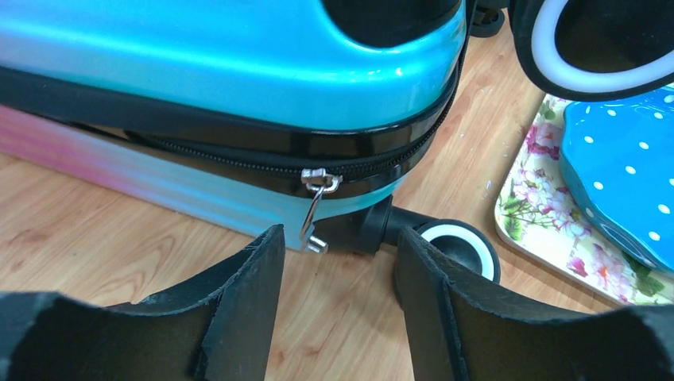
The TCP must translate sideways to align with the black wheel at (459, 241), by 7 cm to the right.
The approach depth from the fingertips to the black wheel at (459, 241) is about 2 cm.
